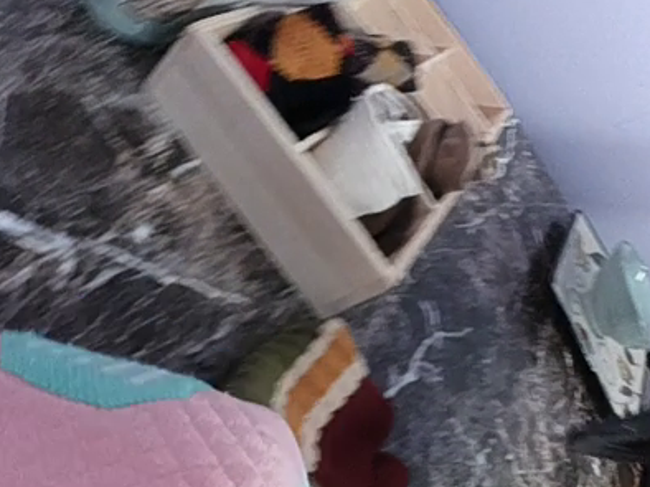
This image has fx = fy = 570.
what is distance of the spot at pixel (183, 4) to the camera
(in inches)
10.7 in
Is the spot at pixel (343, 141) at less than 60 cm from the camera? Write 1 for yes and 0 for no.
1
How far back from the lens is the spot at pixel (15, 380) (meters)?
0.092 m
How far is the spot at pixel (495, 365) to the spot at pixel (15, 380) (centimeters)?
37.2 cm
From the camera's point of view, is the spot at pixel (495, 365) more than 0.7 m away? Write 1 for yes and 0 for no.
0
